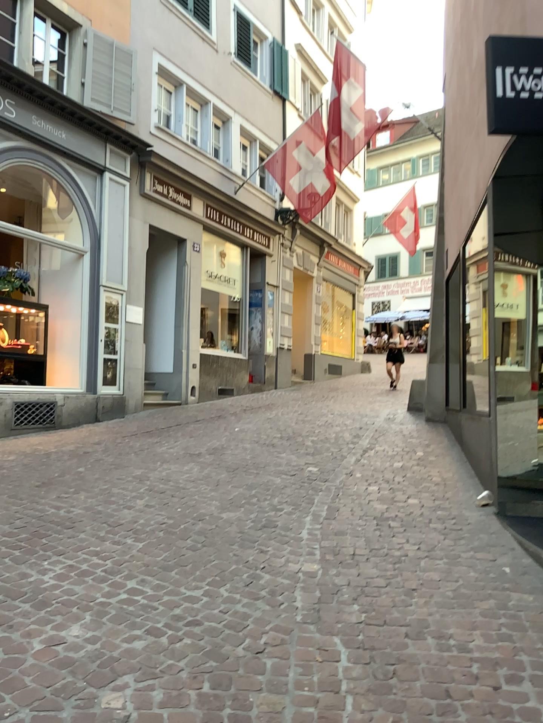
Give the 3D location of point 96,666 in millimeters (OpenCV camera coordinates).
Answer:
(-649, 1167, 2242)

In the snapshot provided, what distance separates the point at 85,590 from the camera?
2857 millimetres

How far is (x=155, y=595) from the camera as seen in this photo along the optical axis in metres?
2.85

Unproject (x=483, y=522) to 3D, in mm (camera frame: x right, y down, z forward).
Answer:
(1457, 1155, 4113)

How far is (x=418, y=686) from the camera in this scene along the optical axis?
226 cm

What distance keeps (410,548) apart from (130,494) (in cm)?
215

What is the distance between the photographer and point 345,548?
144 inches

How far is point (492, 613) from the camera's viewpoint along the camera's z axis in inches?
111

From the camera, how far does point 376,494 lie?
4.84m

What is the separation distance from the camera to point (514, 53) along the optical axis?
2.78m

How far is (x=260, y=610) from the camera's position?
9.25 ft

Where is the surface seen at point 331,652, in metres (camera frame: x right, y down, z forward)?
(0.25, 1.23, 2.48)

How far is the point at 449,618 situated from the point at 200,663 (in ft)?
3.84

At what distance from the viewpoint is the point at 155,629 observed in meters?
2.54
